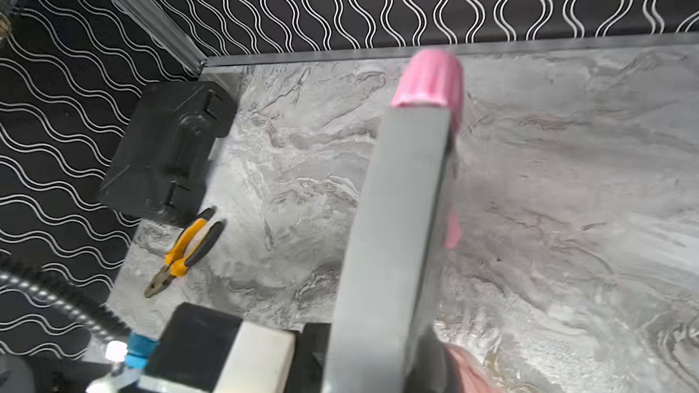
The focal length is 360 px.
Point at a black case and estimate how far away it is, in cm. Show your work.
Pixel: (153, 186)
Edges: (142, 217), (193, 82)
Size in pixels = sqrt((193 - 142)^2 + (217 - 82)^2) = 144 px
Real size: about 23.1 cm
Distance from the camera = focal length * real size / size in pixels = 360 * 23.1 / 144 = 57.8 cm
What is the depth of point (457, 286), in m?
0.420
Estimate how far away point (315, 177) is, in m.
0.545
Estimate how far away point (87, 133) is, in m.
0.633
